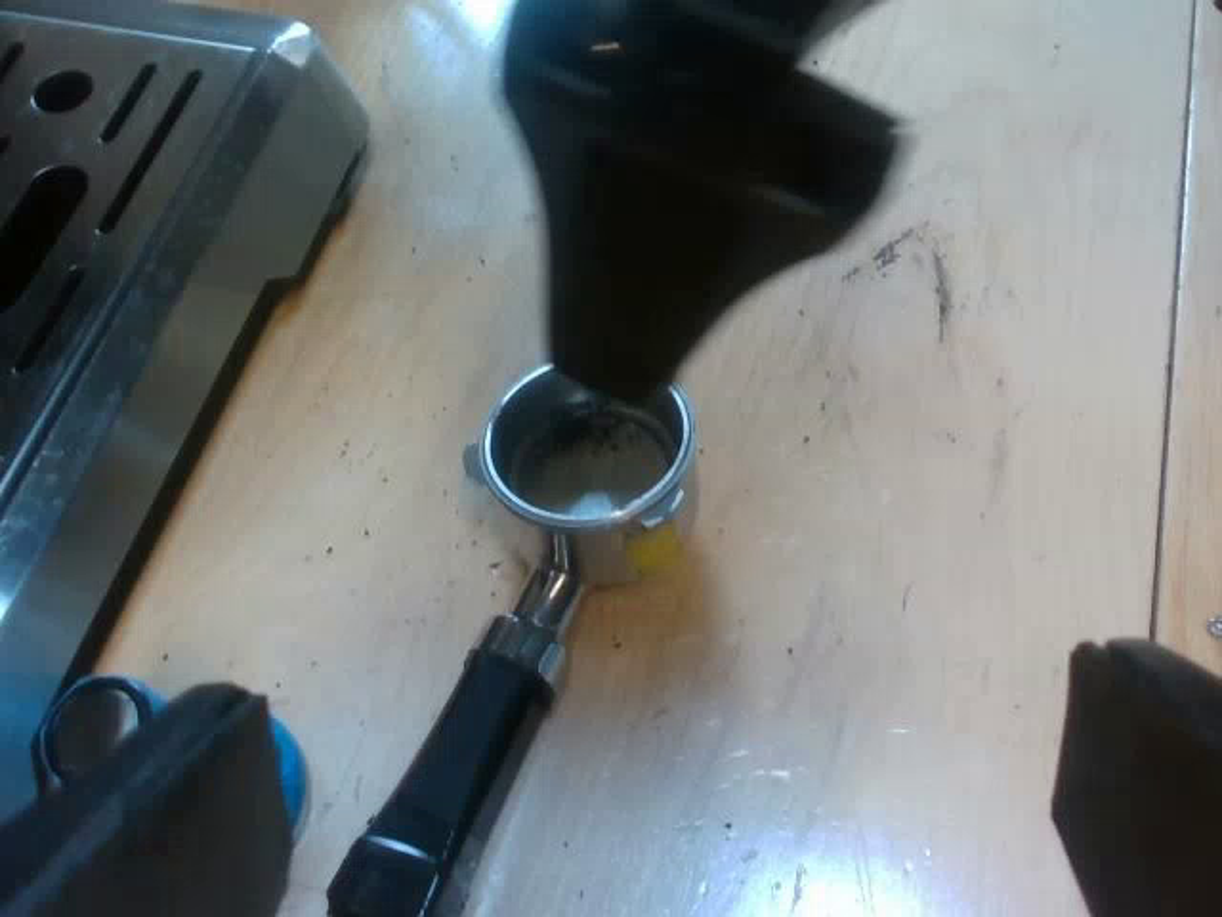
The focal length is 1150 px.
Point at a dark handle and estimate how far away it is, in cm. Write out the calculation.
Location: (396, 868)
Opposite edges: (406, 777), (474, 815)
Size in pixels = √((474 - 406)² + (815 - 777)²) = 78 px
True size ≈ 1.9 cm
Distance from the camera = focal length · true size / size in pixels = 1150 · 1.9 / 78 = 28.0 cm
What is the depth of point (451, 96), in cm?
43.2
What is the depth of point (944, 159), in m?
0.406
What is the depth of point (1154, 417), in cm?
35.1
